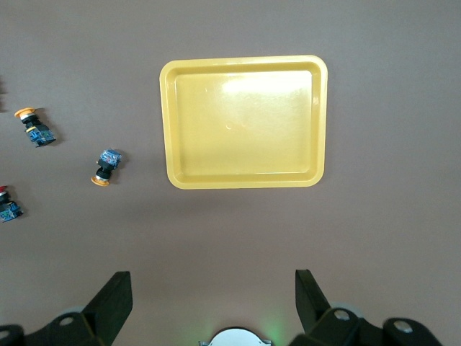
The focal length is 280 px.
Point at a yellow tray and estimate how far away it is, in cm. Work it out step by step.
Position in the image: (245, 122)
Endpoints: (163, 124), (326, 120)
Apparent span = sqrt((326 - 163)**2 + (124 - 120)**2) = 163 px
Actual span ~ 33.3 cm
Depth = focal length * actual span / apparent span = 280 * 33.3 / 163 = 57.2 cm
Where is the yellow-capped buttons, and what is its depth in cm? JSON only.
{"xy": [33, 126], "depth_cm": 58.3}
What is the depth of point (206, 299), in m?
0.696
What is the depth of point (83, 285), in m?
0.704
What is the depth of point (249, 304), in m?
0.693
